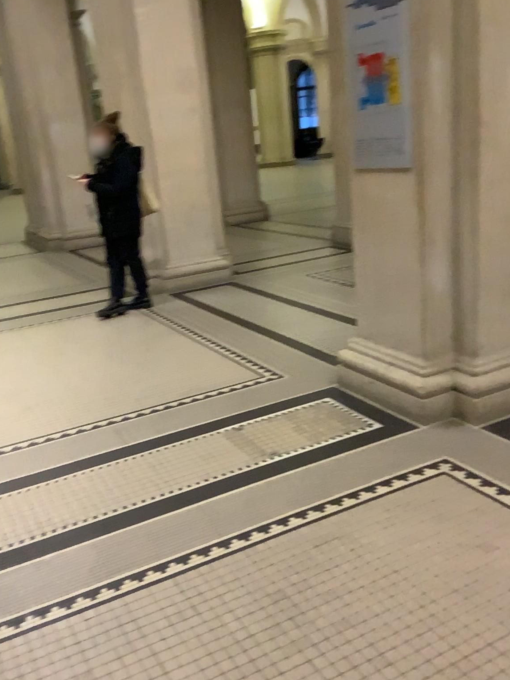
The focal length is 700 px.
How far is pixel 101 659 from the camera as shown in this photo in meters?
1.99

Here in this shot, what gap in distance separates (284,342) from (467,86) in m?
2.16

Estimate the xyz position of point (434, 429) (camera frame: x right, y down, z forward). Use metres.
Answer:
(0.83, 0.41, 3.26)

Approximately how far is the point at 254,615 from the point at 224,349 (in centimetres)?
272

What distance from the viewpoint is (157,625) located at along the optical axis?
211 cm

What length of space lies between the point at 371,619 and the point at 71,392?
2.64 metres

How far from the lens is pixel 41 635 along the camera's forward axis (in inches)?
83.5

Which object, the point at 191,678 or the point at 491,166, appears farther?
the point at 491,166

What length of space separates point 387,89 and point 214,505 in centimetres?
201

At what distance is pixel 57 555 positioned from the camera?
8.28 feet

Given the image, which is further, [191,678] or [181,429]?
[181,429]

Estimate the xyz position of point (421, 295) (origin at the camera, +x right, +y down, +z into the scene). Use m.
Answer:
(0.79, -0.21, 3.36)

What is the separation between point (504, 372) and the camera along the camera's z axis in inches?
131

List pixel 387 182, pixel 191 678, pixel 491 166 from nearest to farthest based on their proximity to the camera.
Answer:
pixel 191 678, pixel 491 166, pixel 387 182

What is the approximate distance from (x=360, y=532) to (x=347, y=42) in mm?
2260

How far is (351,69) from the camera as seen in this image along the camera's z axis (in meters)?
3.37

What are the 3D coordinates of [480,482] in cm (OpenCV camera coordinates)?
(89, 56, 275)

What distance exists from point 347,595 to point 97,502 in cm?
118

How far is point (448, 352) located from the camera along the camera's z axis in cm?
341

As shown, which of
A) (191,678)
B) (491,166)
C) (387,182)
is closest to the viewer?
(191,678)

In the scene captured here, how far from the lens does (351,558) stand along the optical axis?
2.36 metres

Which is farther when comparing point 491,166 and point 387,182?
point 387,182

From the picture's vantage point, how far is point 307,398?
3.77 meters
